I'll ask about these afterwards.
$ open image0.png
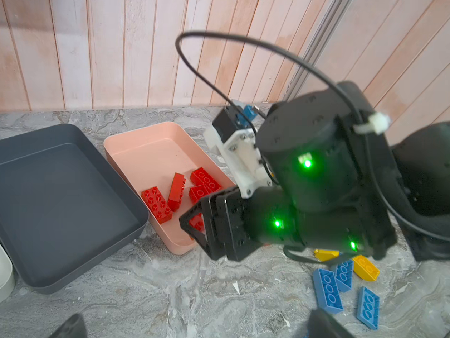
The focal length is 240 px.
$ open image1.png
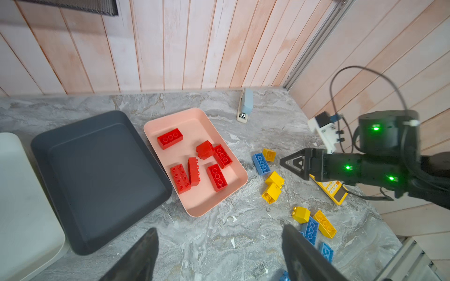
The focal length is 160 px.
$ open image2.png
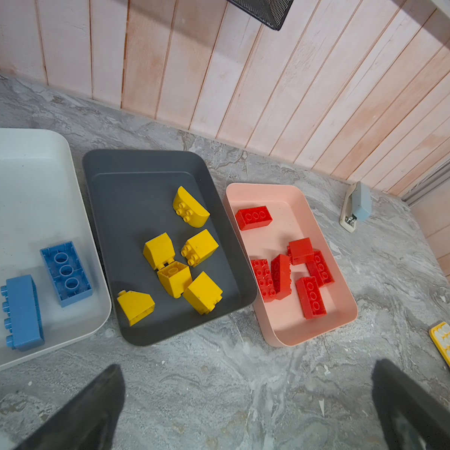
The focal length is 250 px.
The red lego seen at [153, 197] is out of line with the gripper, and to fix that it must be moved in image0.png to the right.
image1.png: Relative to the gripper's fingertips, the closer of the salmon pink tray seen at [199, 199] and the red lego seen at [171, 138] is the salmon pink tray.
